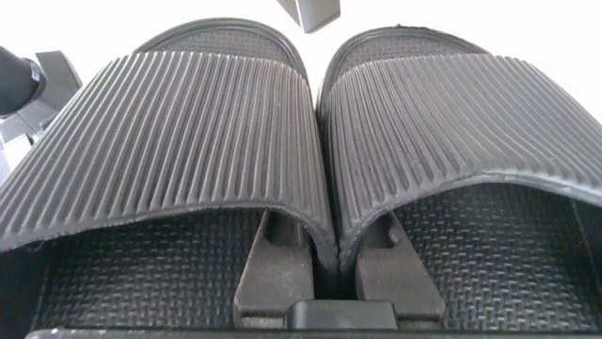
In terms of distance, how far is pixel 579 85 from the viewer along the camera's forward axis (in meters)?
0.29

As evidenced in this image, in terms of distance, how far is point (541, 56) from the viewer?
312mm

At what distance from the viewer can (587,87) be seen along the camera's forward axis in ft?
0.95

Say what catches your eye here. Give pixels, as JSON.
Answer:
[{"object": "black slippers", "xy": [207, 141]}]
